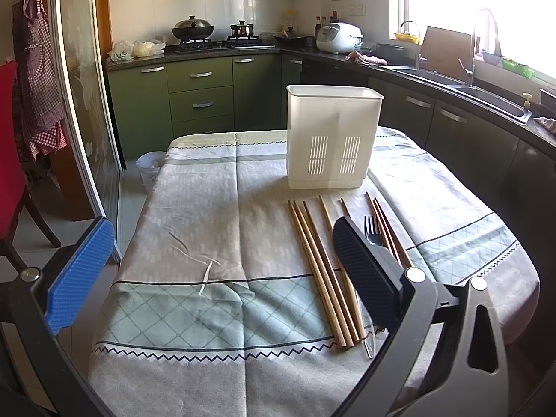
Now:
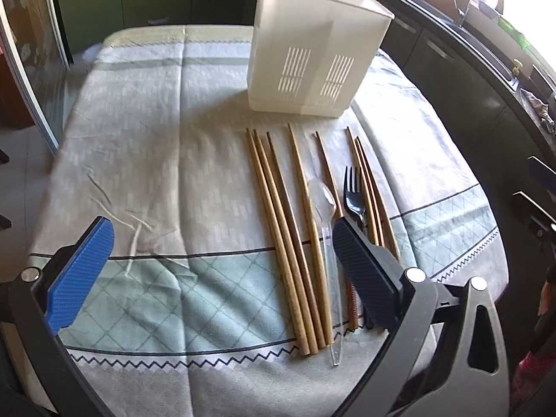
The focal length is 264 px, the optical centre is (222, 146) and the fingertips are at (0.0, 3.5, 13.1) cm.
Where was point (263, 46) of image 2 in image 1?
[294, 139]
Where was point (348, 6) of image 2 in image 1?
[349, 98]
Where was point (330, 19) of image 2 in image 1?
[337, 110]
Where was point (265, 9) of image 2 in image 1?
[292, 112]
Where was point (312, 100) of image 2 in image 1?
[335, 175]
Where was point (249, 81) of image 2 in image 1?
[287, 168]
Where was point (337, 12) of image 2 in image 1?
[341, 105]
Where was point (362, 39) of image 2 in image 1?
[363, 120]
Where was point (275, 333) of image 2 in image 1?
[317, 332]
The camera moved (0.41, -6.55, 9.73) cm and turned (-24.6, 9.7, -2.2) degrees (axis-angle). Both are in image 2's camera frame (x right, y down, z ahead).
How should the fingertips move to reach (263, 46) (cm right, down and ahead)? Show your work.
Same point in image 1: (294, 139)
Lens distortion: too large to triangulate
Depth ~ 25.1 cm
Right of the camera ~ 4.1 cm
Down from the camera ~ -10.1 cm
Offset = (right, down, depth) - fingertips = (4.1, -10.1, 25.1) - (0.0, 3.5, 13.1) = (4.1, -13.6, 12.0) cm
Between the fingers? no
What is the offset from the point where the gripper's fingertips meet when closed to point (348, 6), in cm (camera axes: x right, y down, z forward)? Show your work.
Same point in image 1: (349, 98)
Lens distortion: too large to triangulate
Depth ~ 20.3 cm
Right of the camera ~ 11.9 cm
Down from the camera ~ -13.3 cm
Offset = (right, down, depth) - fingertips = (11.9, -13.3, 20.3) - (0.0, 3.5, 13.1) = (11.9, -16.8, 7.2) cm
Between the fingers? no
